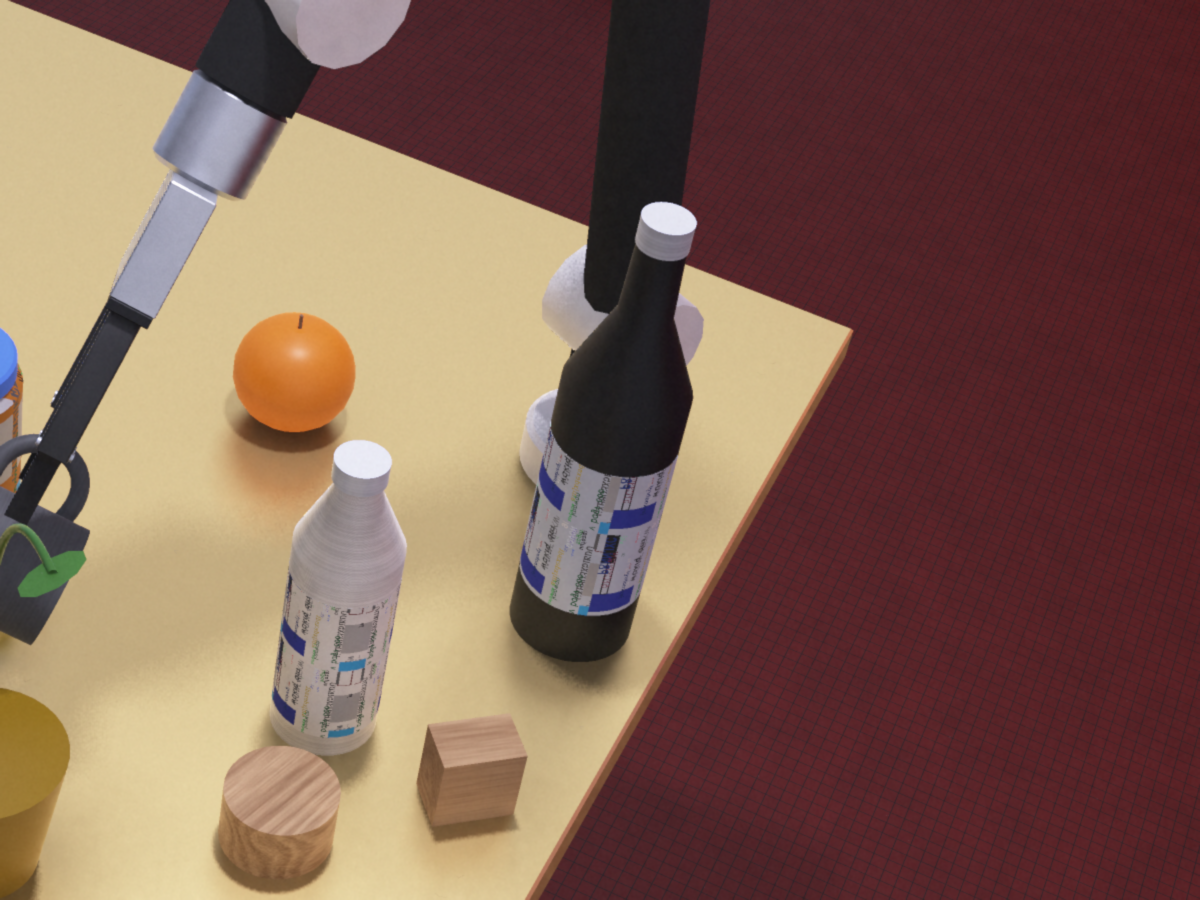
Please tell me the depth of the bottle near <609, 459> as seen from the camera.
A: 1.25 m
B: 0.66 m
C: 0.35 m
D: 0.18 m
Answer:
A
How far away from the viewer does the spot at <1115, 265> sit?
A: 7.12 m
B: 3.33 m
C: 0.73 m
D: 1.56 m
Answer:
B
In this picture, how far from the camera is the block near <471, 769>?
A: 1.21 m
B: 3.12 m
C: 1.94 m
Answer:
A
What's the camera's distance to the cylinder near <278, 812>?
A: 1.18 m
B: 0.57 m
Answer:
A
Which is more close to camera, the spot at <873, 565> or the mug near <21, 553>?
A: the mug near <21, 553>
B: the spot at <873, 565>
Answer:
A
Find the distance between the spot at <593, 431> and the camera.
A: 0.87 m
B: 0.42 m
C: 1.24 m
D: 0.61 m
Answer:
C
